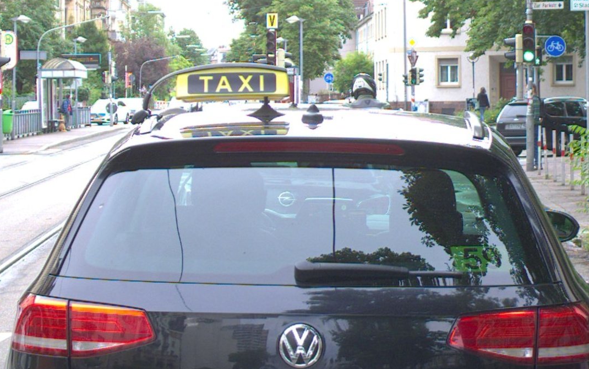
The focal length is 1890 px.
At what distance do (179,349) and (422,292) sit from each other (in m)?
0.63

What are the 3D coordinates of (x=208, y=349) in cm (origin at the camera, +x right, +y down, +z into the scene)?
(-21, 40, 466)

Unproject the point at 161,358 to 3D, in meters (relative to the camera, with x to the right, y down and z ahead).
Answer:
(-0.34, 0.43, 4.77)

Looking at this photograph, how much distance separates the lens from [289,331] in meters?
4.75

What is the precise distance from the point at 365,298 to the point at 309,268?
160 mm

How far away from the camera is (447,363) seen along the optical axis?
472 centimetres

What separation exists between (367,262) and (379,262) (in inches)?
3.7

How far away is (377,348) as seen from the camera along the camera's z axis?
4734mm

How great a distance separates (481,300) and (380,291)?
26cm

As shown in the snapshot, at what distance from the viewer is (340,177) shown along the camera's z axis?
191 inches

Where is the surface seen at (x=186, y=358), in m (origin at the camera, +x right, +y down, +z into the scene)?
(-0.27, 0.43, 4.70)

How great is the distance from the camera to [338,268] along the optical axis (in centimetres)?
479

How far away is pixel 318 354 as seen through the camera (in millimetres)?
4670

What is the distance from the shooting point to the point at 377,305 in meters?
4.78

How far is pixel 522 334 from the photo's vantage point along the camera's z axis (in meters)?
4.77

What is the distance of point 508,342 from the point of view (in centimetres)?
476

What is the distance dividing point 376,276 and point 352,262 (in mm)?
85

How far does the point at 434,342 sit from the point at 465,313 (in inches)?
4.3
